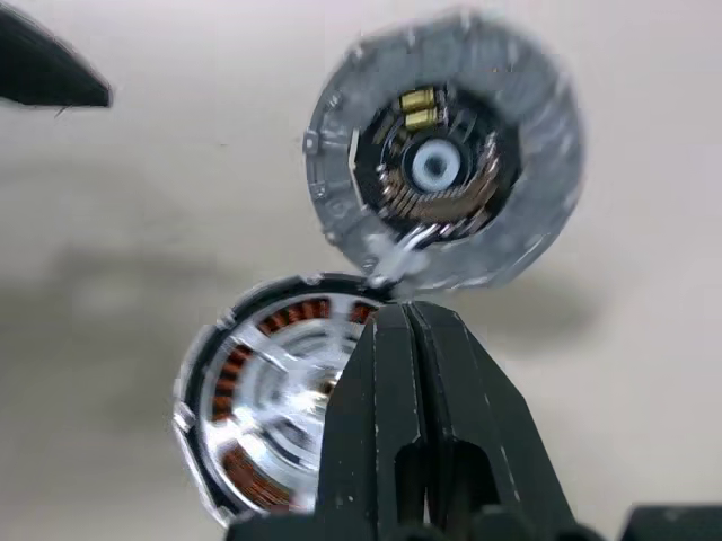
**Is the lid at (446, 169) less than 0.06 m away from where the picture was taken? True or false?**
false

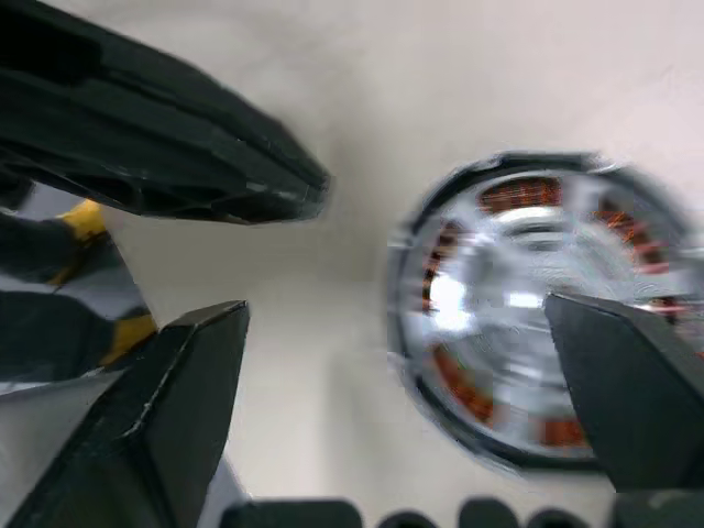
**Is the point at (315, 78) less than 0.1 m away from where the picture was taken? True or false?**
false

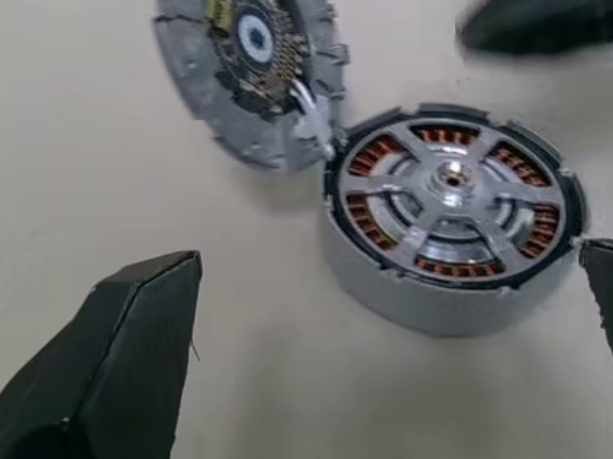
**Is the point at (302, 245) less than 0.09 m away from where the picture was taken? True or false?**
false

